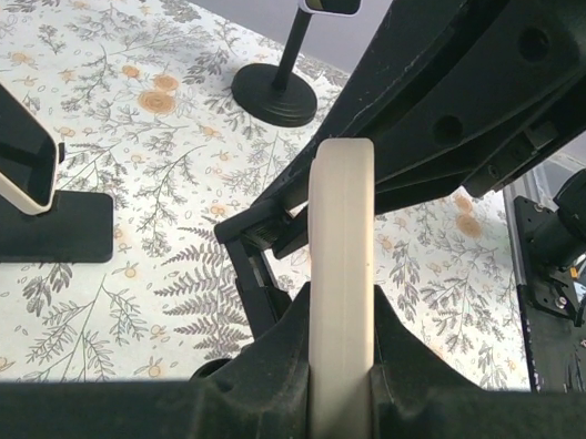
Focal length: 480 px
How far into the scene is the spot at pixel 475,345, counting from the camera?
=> 18.6in.
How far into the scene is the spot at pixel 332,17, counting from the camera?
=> 30.3in.
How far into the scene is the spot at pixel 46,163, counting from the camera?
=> 14.3in.
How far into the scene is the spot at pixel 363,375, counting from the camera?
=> 3.2in.
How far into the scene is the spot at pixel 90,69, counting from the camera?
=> 22.0in.
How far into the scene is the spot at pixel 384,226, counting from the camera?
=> 21.5in.
